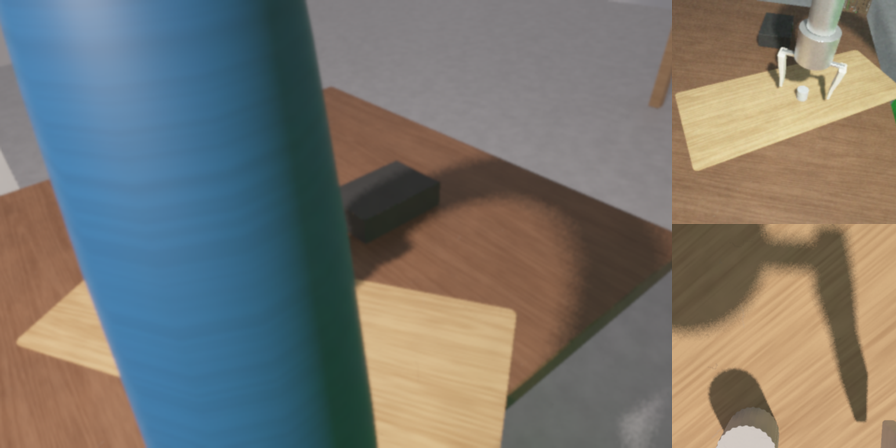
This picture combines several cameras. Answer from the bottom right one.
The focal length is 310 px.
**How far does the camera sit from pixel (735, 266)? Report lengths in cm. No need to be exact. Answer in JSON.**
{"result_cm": 15}

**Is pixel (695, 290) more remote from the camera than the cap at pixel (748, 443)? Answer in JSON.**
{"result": true}

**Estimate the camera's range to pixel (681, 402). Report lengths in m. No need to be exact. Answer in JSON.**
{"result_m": 0.15}

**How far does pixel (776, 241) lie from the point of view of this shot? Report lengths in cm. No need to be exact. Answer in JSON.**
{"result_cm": 14}

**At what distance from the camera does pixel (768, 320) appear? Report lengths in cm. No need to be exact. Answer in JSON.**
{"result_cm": 15}

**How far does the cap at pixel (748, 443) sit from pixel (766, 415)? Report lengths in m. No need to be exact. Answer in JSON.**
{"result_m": 0.02}

